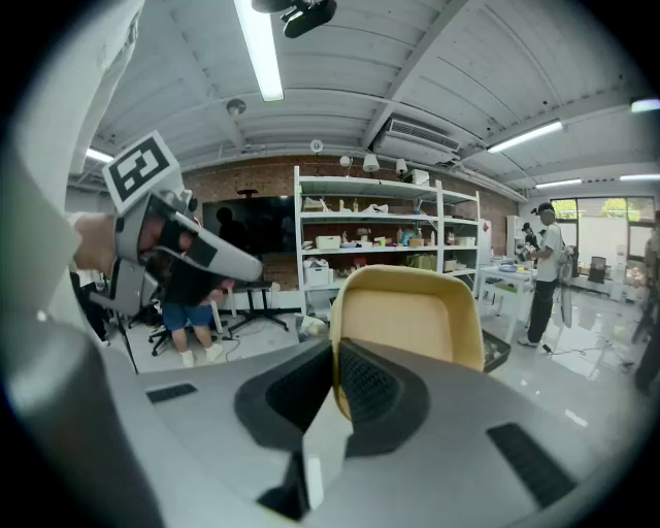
From where this photo was taken, how far away is the point at 263,278 in cm? No need to be exact. Don't use digits.
=> two hundred three centimetres
From where this photo was taken, how far away is the point at 262,151 in cm? No need to be exact. Don't use digits.
=> one hundred ninety-five centimetres
From where this photo was taken, how far away is the point at 419,256 in cm? No need to be exact. Don't use digits.
=> one hundred ninety-nine centimetres
From where this photo was taken, how far away is the point at 459,234 in cm? No need to be exact. Don't use digits.
=> two hundred fifty-five centimetres
From where this photo was taken, how far away is the point at 464,187 in cm? No need to be exact. Don't use digits.
=> two hundred sixty-eight centimetres
